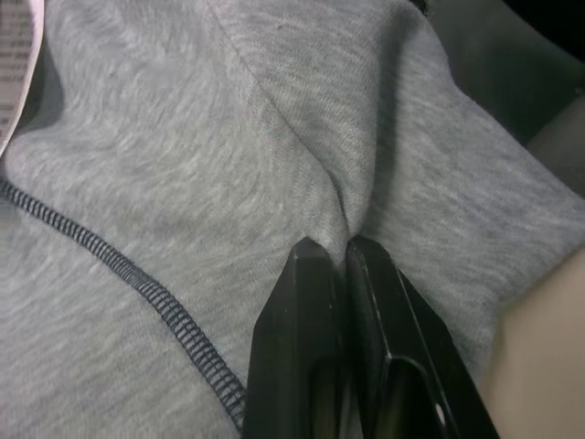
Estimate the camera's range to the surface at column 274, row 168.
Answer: That's 9.8 centimetres.
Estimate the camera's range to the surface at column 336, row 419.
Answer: That's 6.2 centimetres.
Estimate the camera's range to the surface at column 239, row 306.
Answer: That's 9.5 centimetres.
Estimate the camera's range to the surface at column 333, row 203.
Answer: That's 9.0 centimetres.
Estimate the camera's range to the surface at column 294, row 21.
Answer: That's 10.3 centimetres.
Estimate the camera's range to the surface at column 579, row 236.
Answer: That's 8.7 centimetres.
